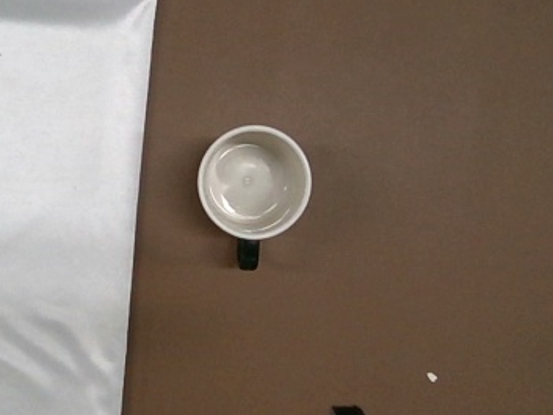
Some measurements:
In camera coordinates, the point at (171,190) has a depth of 0.58 meters.
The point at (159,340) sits 0.58 meters from the camera.
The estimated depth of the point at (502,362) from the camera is 0.62 meters.
